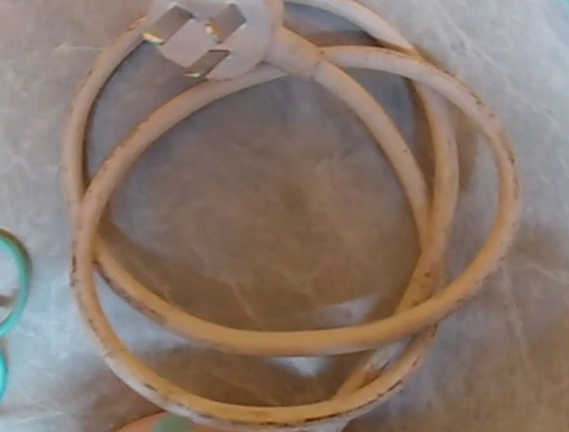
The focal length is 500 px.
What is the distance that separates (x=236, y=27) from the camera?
0.429ft

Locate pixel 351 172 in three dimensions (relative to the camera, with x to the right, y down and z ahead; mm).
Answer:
(21, -14, 153)

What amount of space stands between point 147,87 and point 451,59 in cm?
9.9

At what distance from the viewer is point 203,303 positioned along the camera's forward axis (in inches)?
6.00

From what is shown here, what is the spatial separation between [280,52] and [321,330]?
0.263 ft

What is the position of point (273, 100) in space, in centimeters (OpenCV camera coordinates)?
(-0.3, -3.6, 15.3)

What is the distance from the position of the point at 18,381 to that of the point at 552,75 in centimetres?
22.1

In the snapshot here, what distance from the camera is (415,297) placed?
0.15m

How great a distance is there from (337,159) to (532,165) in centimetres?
6.9

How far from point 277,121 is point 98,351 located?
0.09 m

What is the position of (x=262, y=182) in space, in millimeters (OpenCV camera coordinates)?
(-7, -10, 153)

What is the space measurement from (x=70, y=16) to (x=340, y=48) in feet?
0.30

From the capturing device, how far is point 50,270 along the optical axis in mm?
152

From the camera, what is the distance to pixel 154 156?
15.3 centimetres

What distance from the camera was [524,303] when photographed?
154 millimetres

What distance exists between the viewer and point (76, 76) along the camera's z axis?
152mm

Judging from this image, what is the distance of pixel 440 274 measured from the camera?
15.0 cm

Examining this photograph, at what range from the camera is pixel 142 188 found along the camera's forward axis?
152mm
